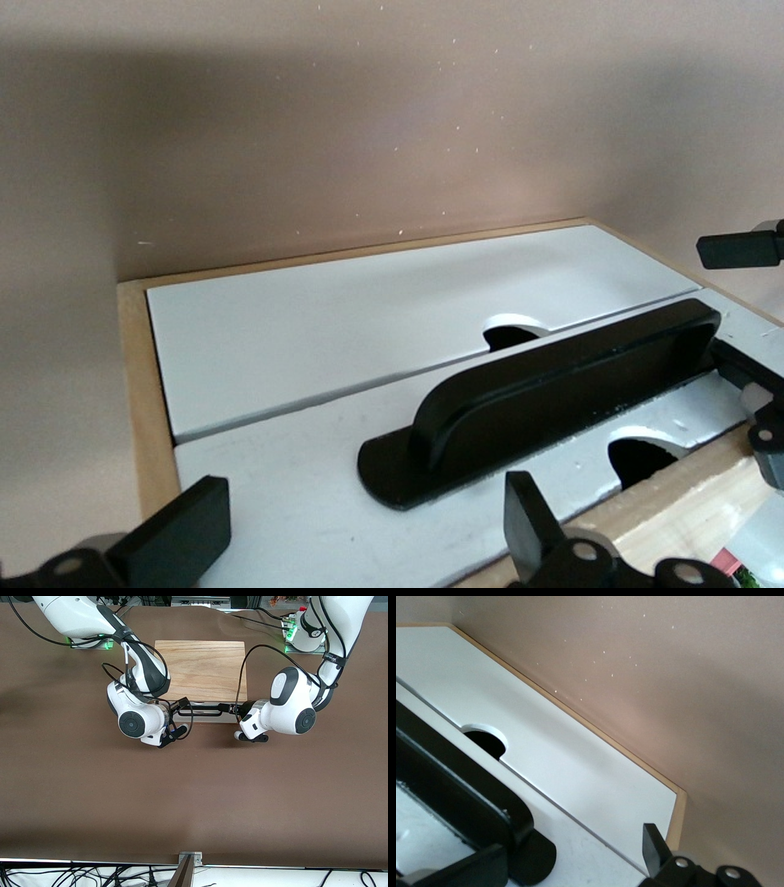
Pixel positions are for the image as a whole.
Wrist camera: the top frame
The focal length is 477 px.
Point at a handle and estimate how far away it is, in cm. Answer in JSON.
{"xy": [552, 398], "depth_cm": 19.8}
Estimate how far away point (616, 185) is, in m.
0.395
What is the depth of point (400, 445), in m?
0.182
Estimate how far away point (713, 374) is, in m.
0.251
